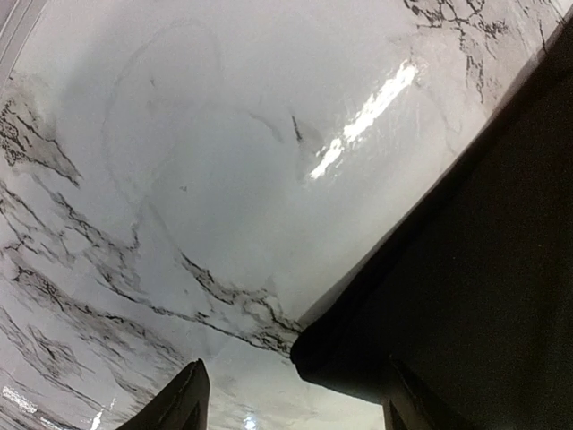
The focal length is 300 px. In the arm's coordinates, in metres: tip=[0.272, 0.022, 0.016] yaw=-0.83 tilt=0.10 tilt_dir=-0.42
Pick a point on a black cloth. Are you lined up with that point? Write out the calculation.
Black cloth: pixel (462, 297)
Spot straight below the gripper: (292, 355)
Gap right in the image ≈ 0.066 m
Gap up in the image ≈ 0.019 m
Image right, in the arm's axes = (cos(yaw), sin(yaw)) = (cos(-0.83), sin(-0.83)) = (0.675, -0.738)
Image up, in the arm's axes = (-sin(yaw), cos(yaw)) = (0.738, 0.675)
Move = gap right × image right + gap up × image up = 0.066 × (0.675, -0.738) + 0.019 × (0.738, 0.675) = (0.059, -0.036) m
New position = tip + move = (0.272, 0.022) + (0.059, -0.036) = (0.331, -0.014) m
Distance to move = √(0.059² + (-0.036)²) = 0.069 m
Lined up (within 0.02 m)? 0.069 ≥ 0.02, so no
